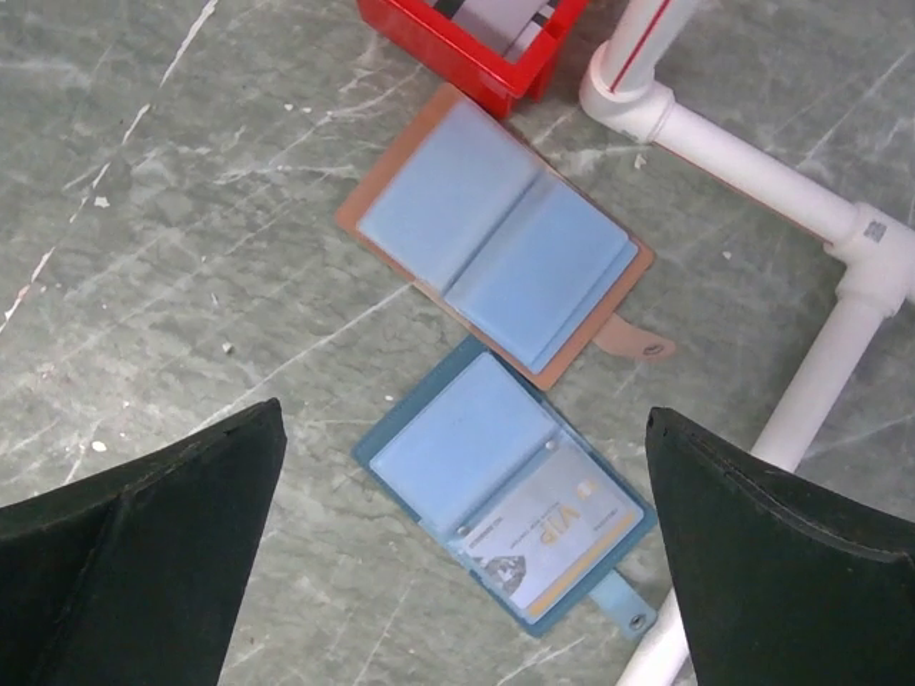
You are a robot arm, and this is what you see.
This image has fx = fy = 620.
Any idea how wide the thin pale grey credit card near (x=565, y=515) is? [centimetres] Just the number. 6.5
